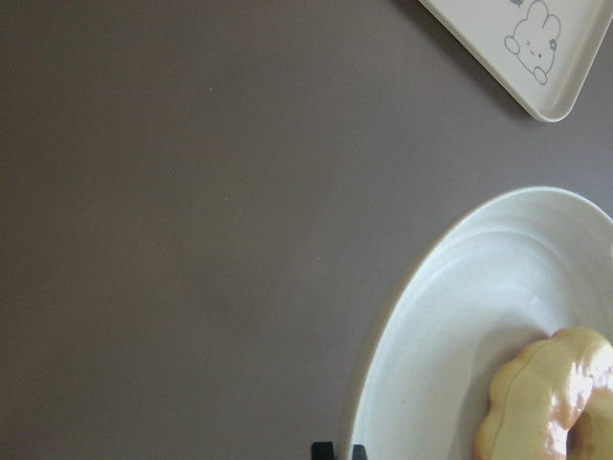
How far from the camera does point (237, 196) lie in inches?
11.08

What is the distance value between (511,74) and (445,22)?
0.085 metres

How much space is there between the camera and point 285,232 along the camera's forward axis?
29.6 centimetres

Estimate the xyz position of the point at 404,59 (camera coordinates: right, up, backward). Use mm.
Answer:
(74, 131, -339)

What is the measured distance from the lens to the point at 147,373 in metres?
0.258

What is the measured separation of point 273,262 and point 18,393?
0.156 m

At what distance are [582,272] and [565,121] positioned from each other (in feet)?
0.877

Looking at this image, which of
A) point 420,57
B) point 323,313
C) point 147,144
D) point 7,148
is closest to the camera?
point 7,148

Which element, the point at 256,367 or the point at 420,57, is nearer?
the point at 256,367

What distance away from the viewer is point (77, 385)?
0.241 meters

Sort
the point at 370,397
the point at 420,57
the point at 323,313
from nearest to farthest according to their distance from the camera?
the point at 370,397 → the point at 323,313 → the point at 420,57

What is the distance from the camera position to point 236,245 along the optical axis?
28.1 cm

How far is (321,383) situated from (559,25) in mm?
395

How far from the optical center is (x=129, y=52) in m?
0.253

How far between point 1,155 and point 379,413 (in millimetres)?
219

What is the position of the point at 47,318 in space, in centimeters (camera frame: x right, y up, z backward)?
(-13.7, -4.5, -23.5)

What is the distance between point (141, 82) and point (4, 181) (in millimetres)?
89

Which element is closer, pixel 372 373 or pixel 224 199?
pixel 372 373

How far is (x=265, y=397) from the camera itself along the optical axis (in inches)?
11.42

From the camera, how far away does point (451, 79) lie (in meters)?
0.360

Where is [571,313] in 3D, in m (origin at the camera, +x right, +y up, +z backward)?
(0.130, -0.040, -0.218)

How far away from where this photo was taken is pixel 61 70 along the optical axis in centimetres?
23.8

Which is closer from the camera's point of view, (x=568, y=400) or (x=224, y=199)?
(x=568, y=400)
